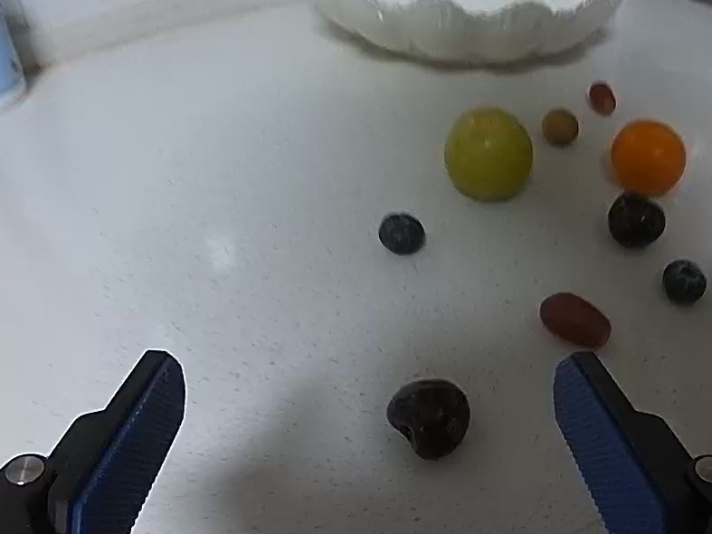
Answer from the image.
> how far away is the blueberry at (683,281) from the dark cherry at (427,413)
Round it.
14 cm
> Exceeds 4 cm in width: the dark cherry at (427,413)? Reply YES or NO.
NO
